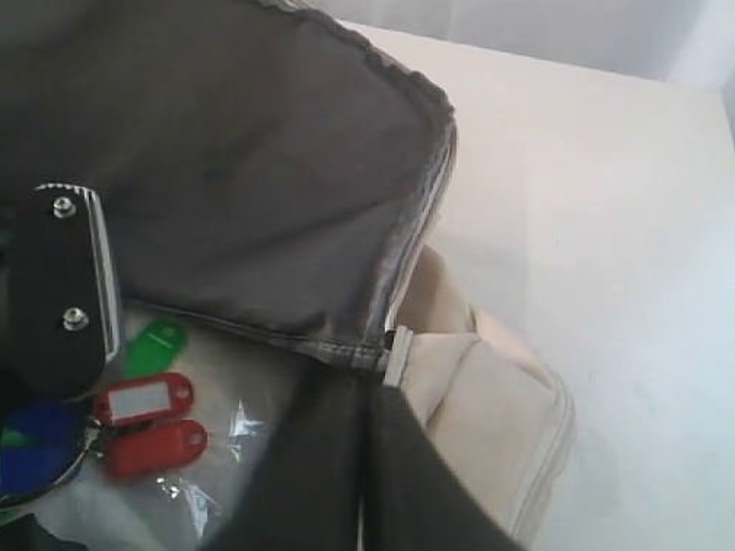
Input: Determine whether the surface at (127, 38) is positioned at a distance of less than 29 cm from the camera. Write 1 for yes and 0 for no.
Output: 0
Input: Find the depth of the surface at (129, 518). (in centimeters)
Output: about 35.0 cm
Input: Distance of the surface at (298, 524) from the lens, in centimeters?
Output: about 7.7 cm
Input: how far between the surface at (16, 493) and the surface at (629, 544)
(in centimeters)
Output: about 33.6 cm
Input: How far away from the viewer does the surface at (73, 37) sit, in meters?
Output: about 0.370 m
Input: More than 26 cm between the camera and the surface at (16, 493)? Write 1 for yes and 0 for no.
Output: 1
